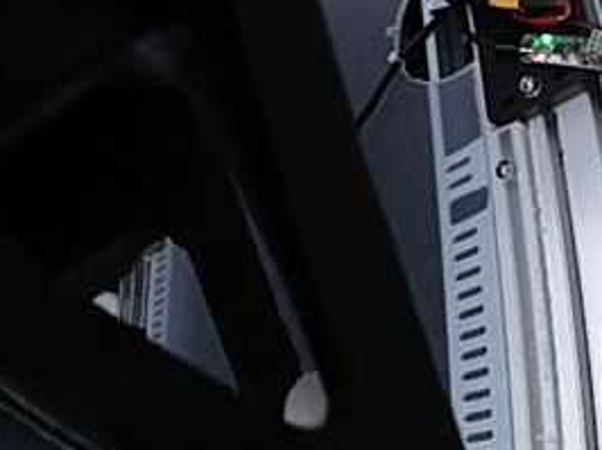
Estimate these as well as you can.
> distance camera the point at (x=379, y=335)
Around 7.0 cm.
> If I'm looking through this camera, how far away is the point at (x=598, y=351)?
Around 33.3 cm.
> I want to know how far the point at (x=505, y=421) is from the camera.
Around 36.5 cm.
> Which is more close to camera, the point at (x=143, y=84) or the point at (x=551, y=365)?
The point at (x=143, y=84).
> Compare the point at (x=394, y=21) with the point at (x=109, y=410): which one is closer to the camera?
The point at (x=109, y=410).
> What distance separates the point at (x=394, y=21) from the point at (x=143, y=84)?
Around 45.4 cm.
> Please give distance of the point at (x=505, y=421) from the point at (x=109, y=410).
Around 33.5 cm.
